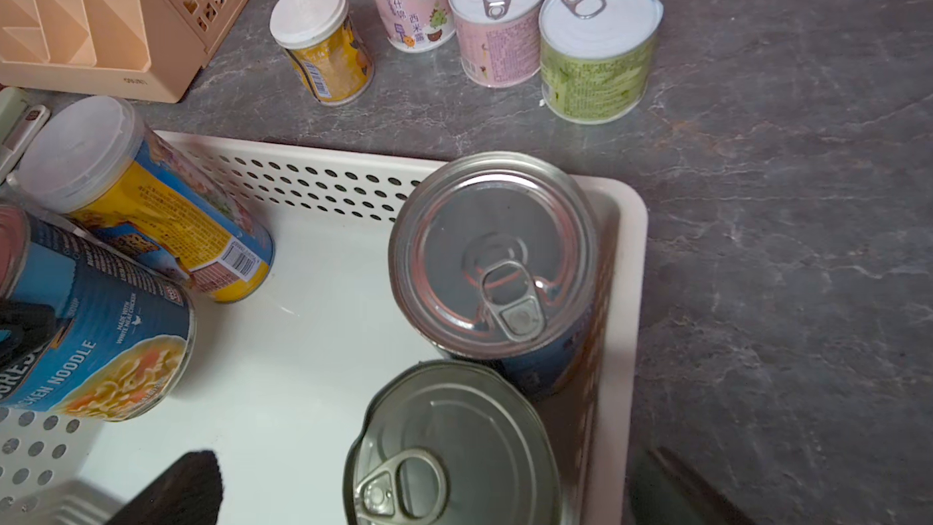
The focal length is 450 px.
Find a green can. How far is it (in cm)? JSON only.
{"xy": [600, 14], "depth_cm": 29.3}
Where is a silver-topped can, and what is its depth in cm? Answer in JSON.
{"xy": [494, 235], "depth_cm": 18.7}
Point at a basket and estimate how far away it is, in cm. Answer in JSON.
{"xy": [25, 478], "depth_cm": 27.8}
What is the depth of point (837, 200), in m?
0.260
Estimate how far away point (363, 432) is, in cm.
16.6
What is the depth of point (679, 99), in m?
0.318
